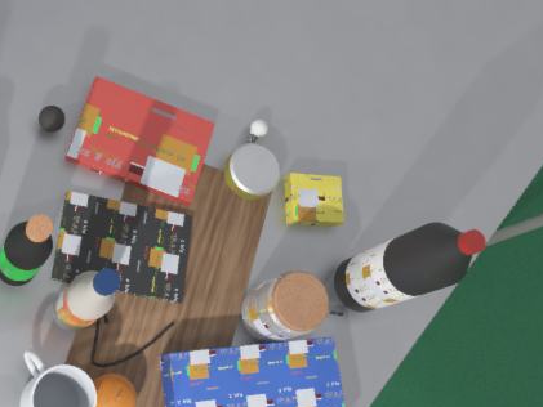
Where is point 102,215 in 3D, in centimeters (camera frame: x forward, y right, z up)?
(128.4, -24.8, -1.9)

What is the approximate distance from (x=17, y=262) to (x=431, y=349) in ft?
4.740

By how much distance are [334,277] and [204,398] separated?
307mm

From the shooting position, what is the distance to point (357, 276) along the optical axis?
1.342 meters

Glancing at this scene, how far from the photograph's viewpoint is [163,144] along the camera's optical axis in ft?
4.388

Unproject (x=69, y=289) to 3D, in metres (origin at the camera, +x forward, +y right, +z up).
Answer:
(1.115, -0.258, -0.110)

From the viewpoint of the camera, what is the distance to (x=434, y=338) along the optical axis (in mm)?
2321

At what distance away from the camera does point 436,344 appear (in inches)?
91.28

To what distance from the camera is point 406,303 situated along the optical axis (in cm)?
145.3

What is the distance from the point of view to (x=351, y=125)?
1.504 m

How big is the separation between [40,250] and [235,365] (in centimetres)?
34.1

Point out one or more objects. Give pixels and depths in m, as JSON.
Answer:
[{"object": "jar", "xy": [285, 307], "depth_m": 1.232}]

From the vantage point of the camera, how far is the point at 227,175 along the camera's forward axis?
1.372m

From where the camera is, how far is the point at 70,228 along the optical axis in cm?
126.0

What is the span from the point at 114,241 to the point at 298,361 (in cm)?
31.8
